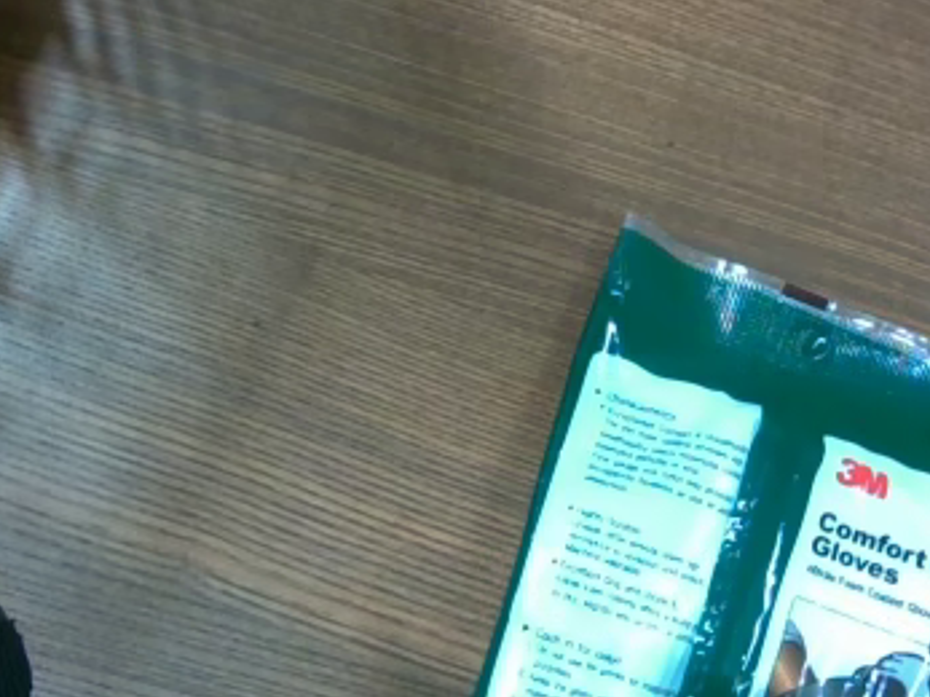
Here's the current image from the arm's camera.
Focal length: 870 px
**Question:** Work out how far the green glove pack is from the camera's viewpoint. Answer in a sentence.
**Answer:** From where the picture was taken, the green glove pack is about 24.0 centimetres away.

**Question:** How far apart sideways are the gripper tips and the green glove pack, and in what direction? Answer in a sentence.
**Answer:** The side-to-side move that centers the gripper on the green glove pack is 7.9 centimetres right.

